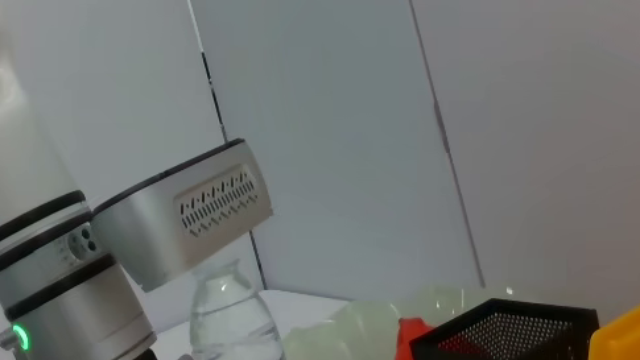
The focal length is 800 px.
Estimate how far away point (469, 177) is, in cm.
72.2
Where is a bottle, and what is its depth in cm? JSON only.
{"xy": [238, 347], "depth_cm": 50.6}
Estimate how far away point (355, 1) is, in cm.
79.3
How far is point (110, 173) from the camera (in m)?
0.99
